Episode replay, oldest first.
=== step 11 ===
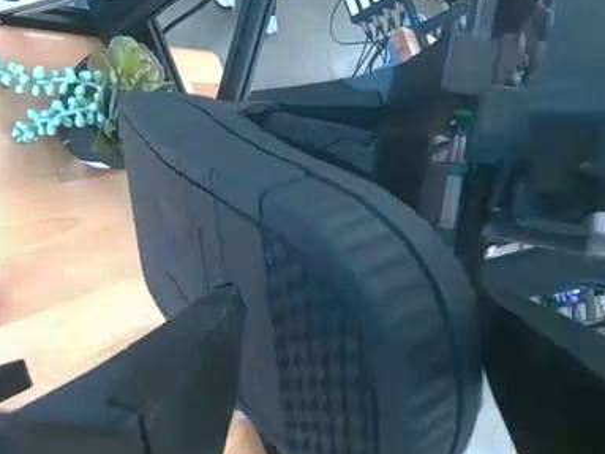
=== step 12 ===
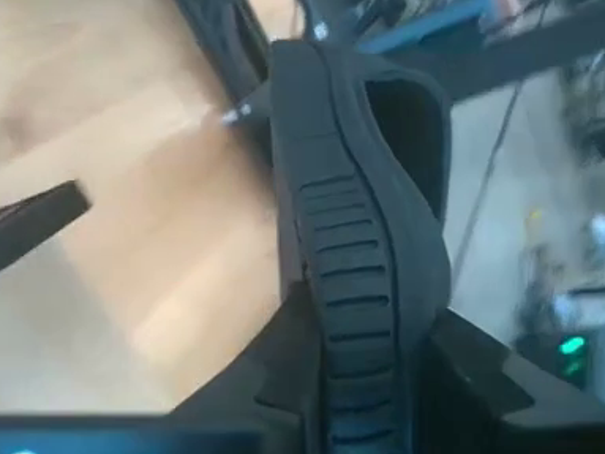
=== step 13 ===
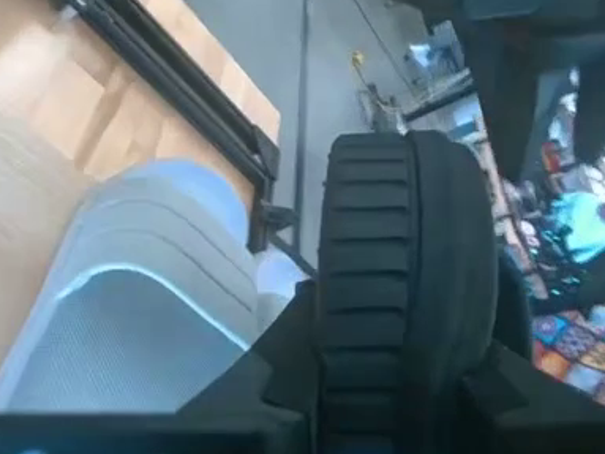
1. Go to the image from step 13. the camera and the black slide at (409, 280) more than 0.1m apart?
No
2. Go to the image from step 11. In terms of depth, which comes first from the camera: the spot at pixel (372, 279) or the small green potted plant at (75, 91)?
The spot at pixel (372, 279)
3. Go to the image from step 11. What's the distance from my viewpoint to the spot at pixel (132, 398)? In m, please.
Roughly 0.060m
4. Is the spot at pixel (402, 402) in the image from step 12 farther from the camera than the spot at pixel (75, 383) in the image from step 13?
No
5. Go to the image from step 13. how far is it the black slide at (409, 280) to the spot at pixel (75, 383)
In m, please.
Roughly 0.178m
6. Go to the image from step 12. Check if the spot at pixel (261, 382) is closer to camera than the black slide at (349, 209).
Yes
